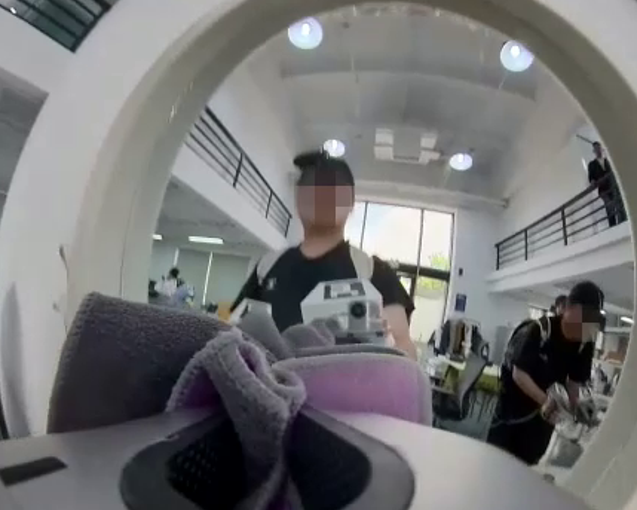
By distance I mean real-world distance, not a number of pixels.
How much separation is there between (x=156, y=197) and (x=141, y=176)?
0.088 ft

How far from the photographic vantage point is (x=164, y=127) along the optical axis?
0.605ft

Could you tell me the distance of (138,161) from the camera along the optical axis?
0.168 metres

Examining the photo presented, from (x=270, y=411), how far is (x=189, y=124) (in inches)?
11.05

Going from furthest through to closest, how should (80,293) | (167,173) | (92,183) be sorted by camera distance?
(167,173) → (92,183) → (80,293)

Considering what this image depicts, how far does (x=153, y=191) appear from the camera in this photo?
0.189m

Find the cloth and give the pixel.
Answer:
(236, 387)

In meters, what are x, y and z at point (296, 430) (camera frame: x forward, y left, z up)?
(0.078, 0.007, -0.074)

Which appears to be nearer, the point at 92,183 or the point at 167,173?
the point at 92,183

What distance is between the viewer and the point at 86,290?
12.1cm

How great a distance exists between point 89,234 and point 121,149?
0.083 m

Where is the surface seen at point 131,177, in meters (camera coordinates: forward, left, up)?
(0.164, 0.170, 0.080)

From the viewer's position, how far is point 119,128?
6.04 inches

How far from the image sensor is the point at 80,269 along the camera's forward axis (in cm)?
12.4

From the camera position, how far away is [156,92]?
0.536ft

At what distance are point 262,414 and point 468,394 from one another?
2804 mm

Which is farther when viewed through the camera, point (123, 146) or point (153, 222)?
point (153, 222)

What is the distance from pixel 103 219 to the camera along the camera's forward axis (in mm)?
142
